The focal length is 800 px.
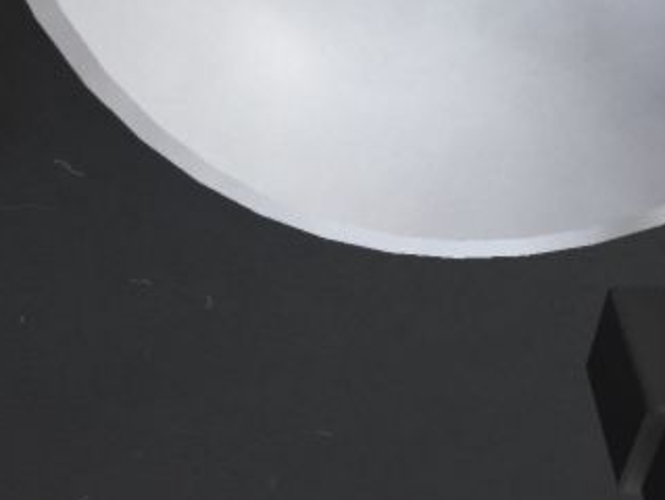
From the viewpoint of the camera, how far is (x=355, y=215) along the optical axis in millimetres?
101

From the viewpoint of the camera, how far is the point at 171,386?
0.170 metres

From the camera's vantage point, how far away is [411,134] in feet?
0.346

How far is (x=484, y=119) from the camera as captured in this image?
0.348ft

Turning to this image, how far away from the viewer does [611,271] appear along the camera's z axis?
0.145 metres

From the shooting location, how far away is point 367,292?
0.491ft
